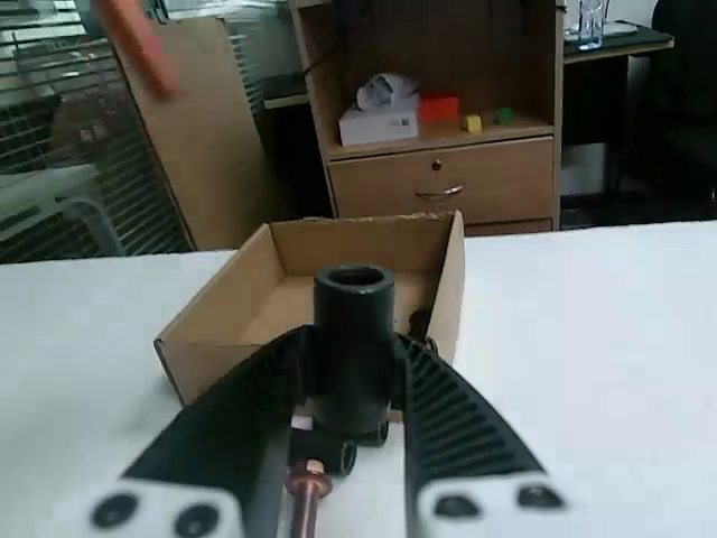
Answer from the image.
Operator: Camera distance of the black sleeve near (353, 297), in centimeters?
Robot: Approximately 12.2 centimeters.
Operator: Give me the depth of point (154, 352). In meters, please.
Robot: Approximately 0.374 meters.
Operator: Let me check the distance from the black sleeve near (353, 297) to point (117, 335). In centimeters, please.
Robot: Approximately 34.2 centimeters.
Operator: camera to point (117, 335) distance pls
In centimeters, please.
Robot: Approximately 39.9 centimeters.
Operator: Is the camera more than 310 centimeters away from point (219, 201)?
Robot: No.
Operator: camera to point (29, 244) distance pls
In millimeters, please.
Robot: Approximately 1018 millimeters.
